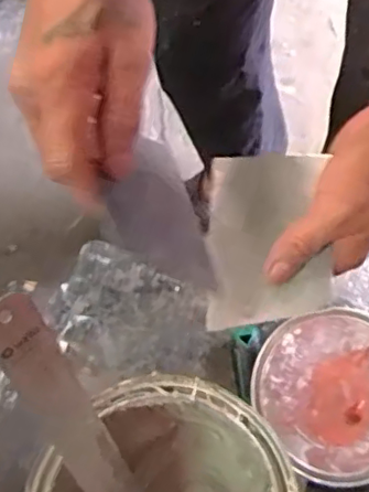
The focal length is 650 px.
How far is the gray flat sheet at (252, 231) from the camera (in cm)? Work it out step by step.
Endpoints: (268, 154), (268, 321)
Physical size ≈ 11.2 cm
Apparent size = 321 - 154 = 167 px
Distance from the camera = focal length * physical size / apparent size = 650 * 11.2 / 167 = 43.6 cm
